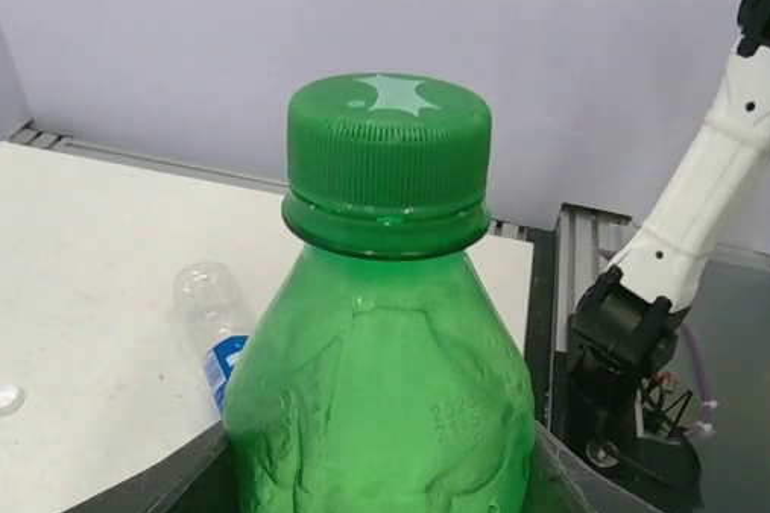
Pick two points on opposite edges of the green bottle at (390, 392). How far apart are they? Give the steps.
Physical size ≈ 5.4 cm
Endpoints: (228, 392), (530, 392)
Size in pixels = 530 − 228 = 302 px
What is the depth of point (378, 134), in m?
0.09
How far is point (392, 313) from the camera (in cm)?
9.8
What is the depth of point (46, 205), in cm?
76.6
